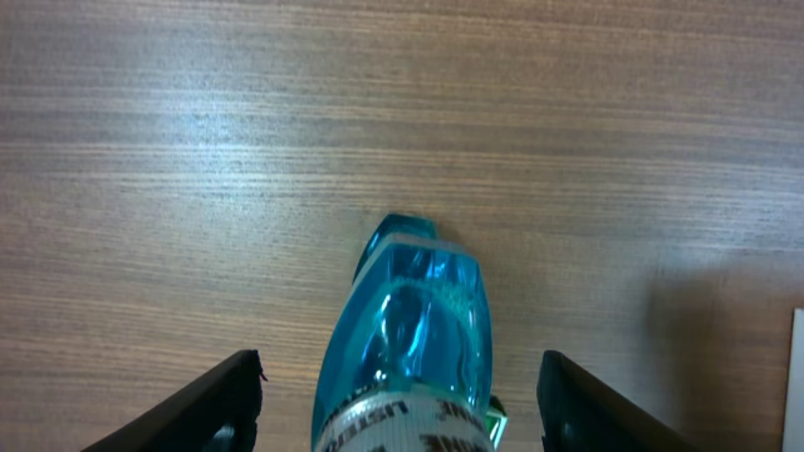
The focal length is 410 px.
How close are the fingertips to the blue mouthwash bottle, distance-wise? I need it in cm.
Answer: My estimate: 2.3 centimetres.
